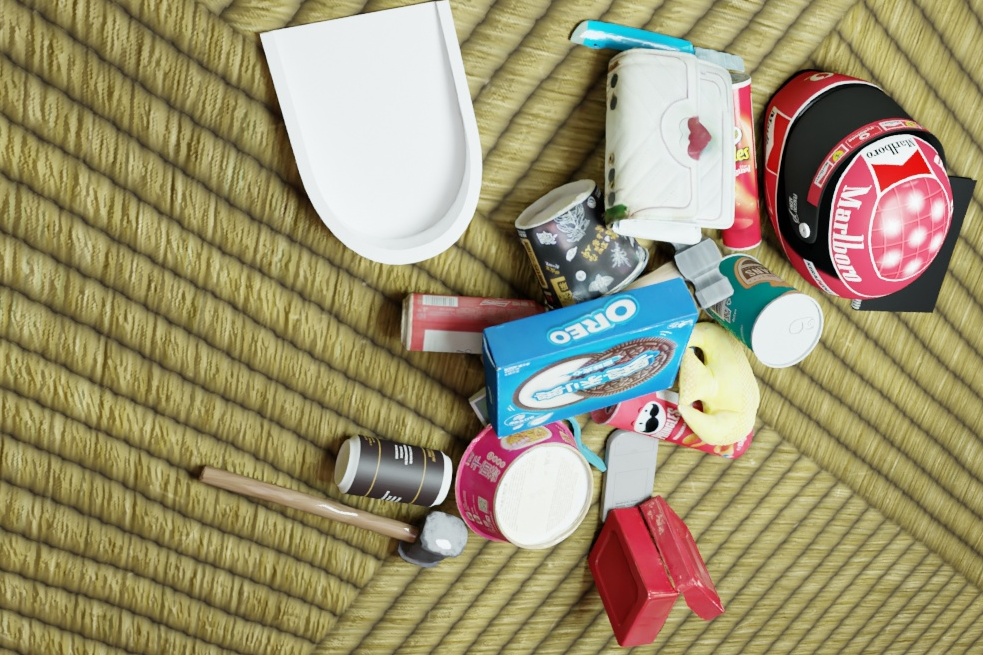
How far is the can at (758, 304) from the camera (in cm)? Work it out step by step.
Endpoints: (719, 266), (821, 336)
Physical size ≈ 15.9 cm
Size in pixels = sqrt((821 - 719)^2 + (336 - 266)^2) = 124 px
Focal length ≈ 920 px
Depth = focal length * physical size / size in pixels = 920 * 15.9 / 124 = 118.0 cm
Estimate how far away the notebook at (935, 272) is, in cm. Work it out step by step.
Endpoints: (974, 180), (872, 310)
Physical size ≈ 23.9 cm
Size in pixels = sqrt((974 - 872)^2 + (310 - 180)^2) = 165 px
Depth = focal length * physical size / size in pixels = 920 * 23.9 / 165 = 133.3 cm
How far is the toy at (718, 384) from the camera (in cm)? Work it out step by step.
Endpoints: (715, 323), (715, 445)
Physical size ≈ 16.4 cm
Size in pixels = 445 - 323 = 122 px
Depth = focal length * physical size / size in pixels = 920 * 16.4 / 122 = 123.7 cm
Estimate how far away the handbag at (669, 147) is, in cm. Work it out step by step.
Endpoints: (669, 50), (669, 242)
Physical size ≈ 21.5 cm
Size in pixels = 242 - 50 = 192 px
Depth = focal length * physical size / size in pixels = 920 * 21.5 / 192 = 103.0 cm
